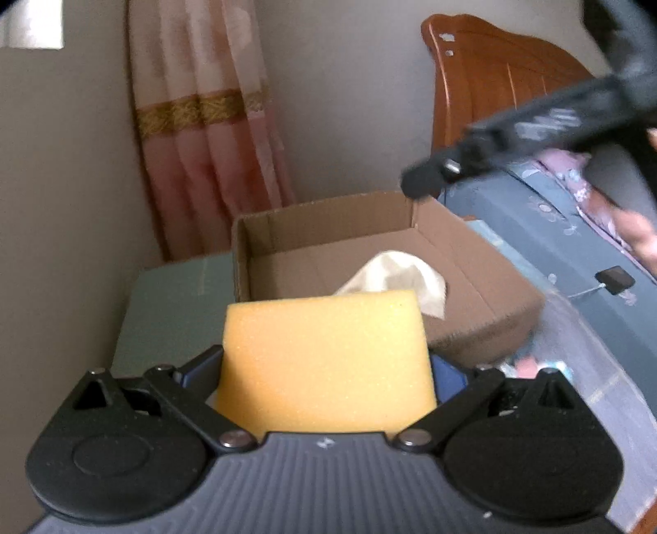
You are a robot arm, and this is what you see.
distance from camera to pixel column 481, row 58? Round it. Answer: 86 centimetres
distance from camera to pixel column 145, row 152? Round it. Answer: 54 centimetres
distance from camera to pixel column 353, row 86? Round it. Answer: 97 centimetres
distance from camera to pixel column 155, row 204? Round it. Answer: 61 centimetres
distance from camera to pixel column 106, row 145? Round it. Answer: 38 centimetres
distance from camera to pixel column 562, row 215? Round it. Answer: 76 centimetres
